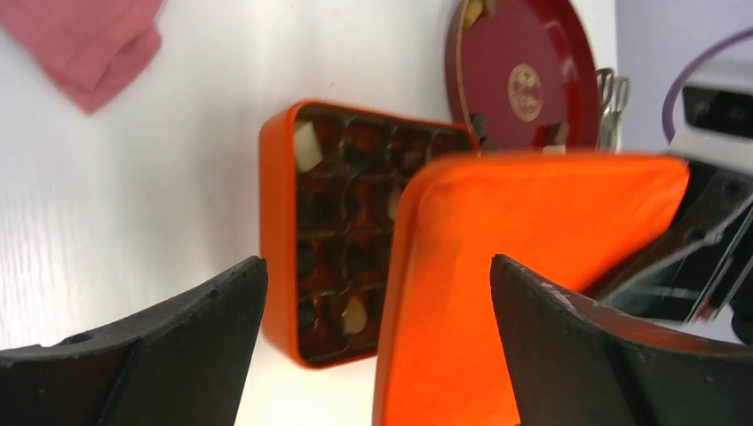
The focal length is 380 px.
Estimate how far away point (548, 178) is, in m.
0.17
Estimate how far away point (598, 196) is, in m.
0.20
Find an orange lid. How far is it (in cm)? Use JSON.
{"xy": [568, 210], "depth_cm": 19.0}
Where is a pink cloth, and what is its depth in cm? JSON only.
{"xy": [92, 40], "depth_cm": 21.8}
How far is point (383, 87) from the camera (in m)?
0.36
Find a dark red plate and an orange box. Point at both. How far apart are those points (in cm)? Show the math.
Dark red plate: pixel (521, 70), depth: about 48.0 cm
Orange box: pixel (330, 188), depth: about 29.7 cm
Difference across the image: about 26.9 cm
Depth difference = 48.0 - 29.7 = 18.3 cm
Distance = sqrt(difference across the image^2 + depth difference^2) = sqrt(26.9^2 + 18.3^2) = 32.5 cm
